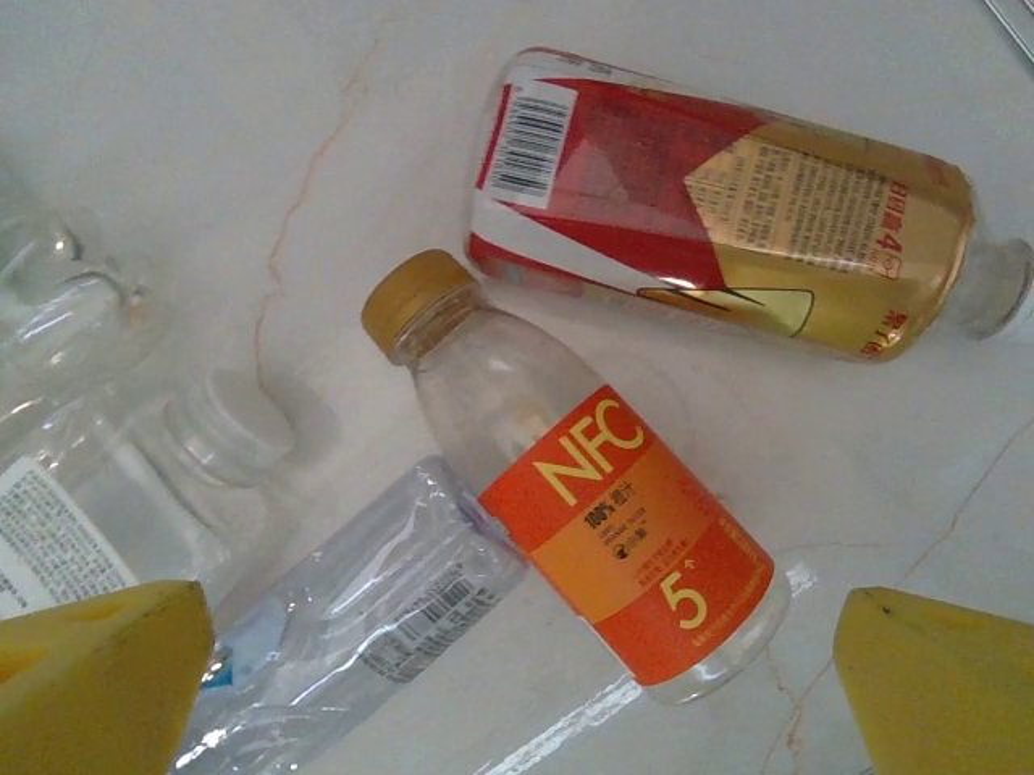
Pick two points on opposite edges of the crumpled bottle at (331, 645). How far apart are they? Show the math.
Actual size ≈ 5.7 cm
Endpoints: (277, 582), (380, 704)
Size in the image = sqrt((380 - 277)^2 + (704 - 582)^2) = 160 px
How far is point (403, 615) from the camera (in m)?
0.194
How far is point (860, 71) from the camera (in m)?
0.235
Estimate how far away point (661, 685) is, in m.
0.182
